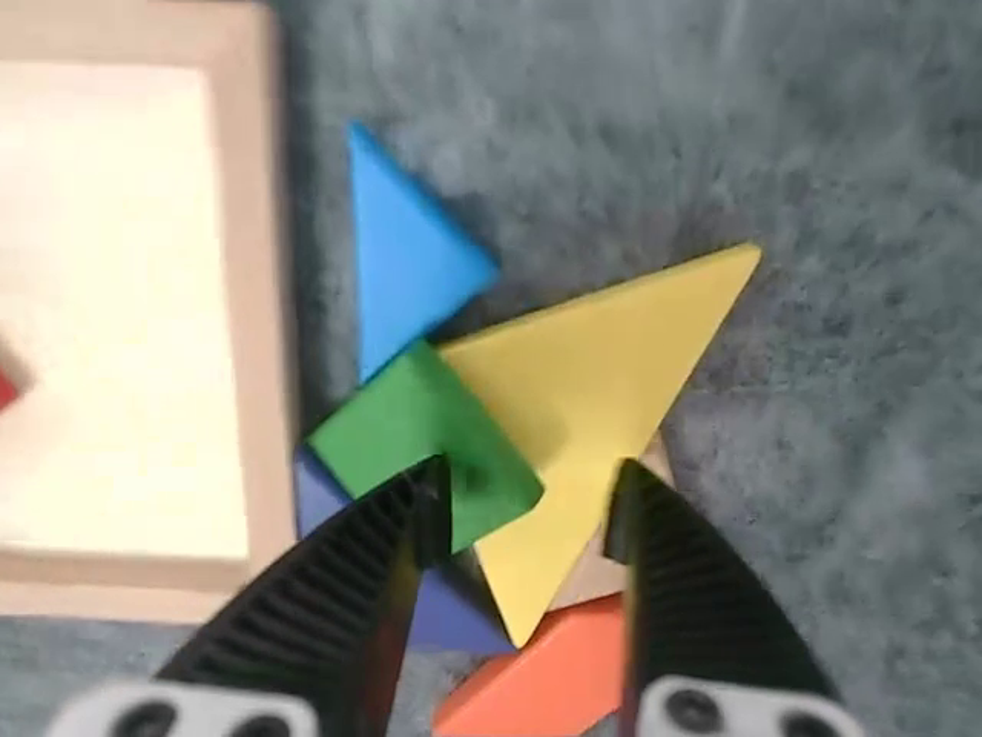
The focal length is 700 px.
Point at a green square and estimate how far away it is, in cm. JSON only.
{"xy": [415, 413], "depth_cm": 12.8}
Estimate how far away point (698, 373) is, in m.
0.138
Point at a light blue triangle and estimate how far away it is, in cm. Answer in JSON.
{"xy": [421, 267], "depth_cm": 12.3}
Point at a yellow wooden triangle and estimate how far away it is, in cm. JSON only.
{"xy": [577, 376], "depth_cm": 13.1}
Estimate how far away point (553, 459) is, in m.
0.137
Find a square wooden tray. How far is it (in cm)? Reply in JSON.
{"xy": [148, 430], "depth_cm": 14.2}
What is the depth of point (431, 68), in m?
0.119
